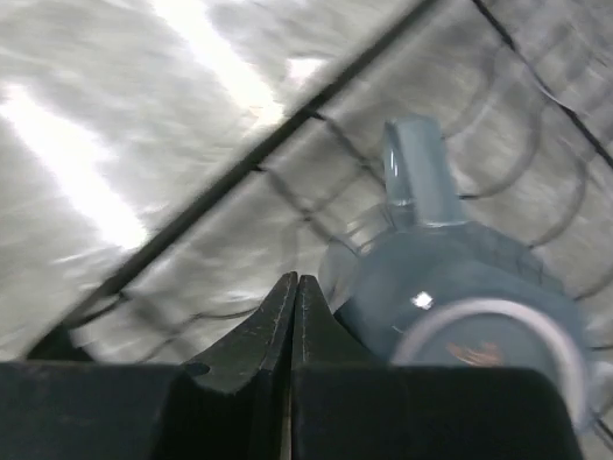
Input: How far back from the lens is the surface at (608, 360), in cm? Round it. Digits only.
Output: 25
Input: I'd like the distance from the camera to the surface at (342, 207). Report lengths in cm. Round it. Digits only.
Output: 24
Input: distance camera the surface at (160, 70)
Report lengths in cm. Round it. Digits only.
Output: 24
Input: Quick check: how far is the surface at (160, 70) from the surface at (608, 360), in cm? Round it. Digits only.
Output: 29
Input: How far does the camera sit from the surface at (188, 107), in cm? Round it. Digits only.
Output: 24
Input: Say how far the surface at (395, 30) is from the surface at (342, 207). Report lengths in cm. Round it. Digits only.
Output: 10
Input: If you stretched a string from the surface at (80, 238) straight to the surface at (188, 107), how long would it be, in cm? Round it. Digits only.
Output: 9
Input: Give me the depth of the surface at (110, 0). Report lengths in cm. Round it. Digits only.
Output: 23
